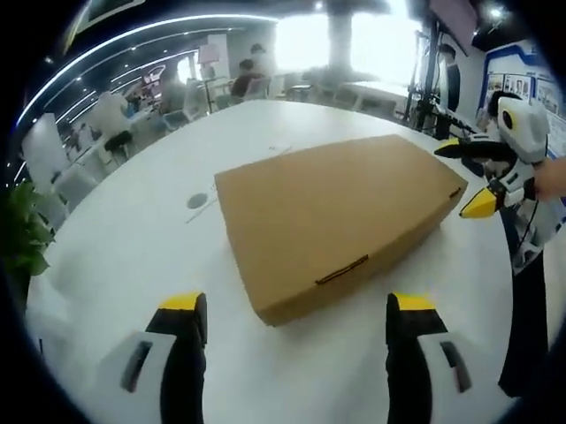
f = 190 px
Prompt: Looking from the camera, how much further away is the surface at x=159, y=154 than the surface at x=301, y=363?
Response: With the surface at x=301, y=363 set to zero depth, the surface at x=159, y=154 sits at 35.4 cm.

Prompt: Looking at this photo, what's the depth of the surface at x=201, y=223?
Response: The surface at x=201, y=223 has a depth from the camera of 27.0 cm.

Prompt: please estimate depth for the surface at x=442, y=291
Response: The z-distance from the camera to the surface at x=442, y=291 is 16.9 cm.

